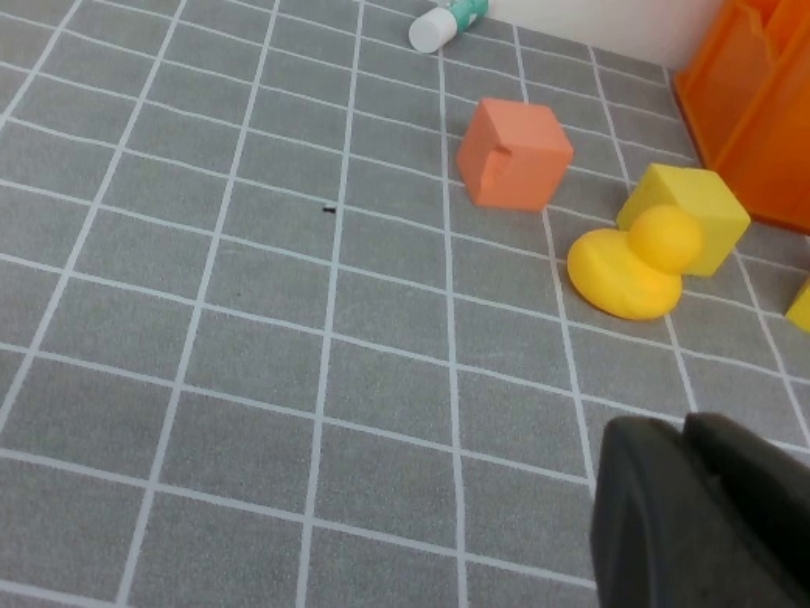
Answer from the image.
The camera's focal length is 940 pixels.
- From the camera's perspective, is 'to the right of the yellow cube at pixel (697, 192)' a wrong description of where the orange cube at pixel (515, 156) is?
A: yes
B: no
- A: yes
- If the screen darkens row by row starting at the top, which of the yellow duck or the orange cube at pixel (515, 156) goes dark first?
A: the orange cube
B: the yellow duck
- A: the orange cube
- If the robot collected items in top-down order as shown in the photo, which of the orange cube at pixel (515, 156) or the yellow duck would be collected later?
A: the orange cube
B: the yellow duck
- B: the yellow duck
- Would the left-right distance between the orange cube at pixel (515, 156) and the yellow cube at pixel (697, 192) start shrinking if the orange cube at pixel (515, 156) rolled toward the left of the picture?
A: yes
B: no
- B: no
